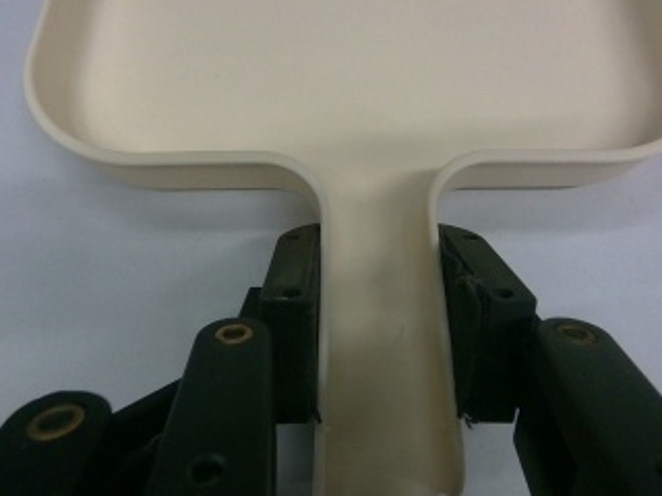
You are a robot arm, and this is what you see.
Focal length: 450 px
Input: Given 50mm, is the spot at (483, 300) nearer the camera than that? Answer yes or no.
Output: no
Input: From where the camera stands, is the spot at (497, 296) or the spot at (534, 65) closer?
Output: spot at (497, 296)
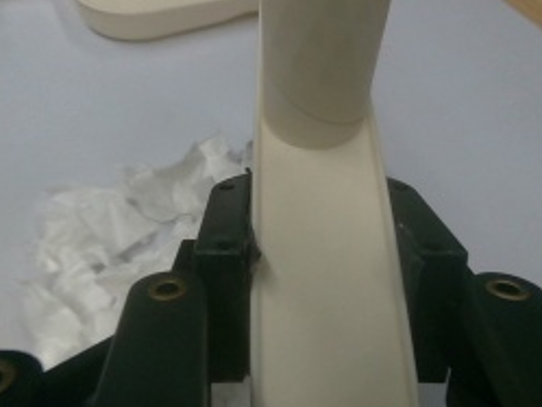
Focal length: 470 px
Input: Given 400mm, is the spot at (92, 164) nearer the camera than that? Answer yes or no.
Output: yes
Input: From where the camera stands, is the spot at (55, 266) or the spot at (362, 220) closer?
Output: spot at (362, 220)
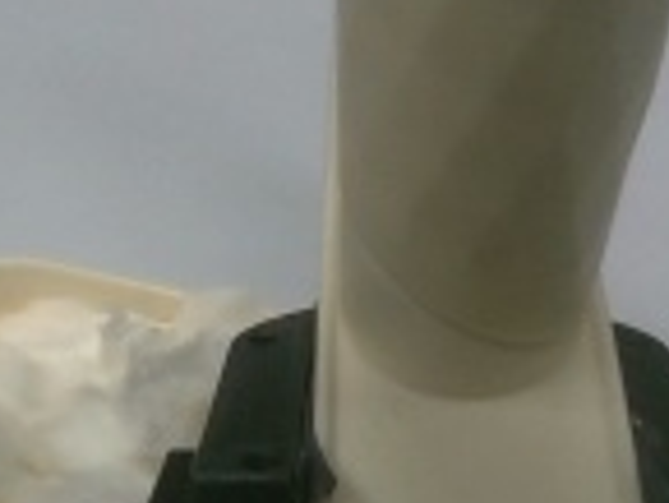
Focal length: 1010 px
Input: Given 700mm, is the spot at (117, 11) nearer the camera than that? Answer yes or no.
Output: yes
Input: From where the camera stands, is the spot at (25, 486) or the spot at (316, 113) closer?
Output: spot at (25, 486)
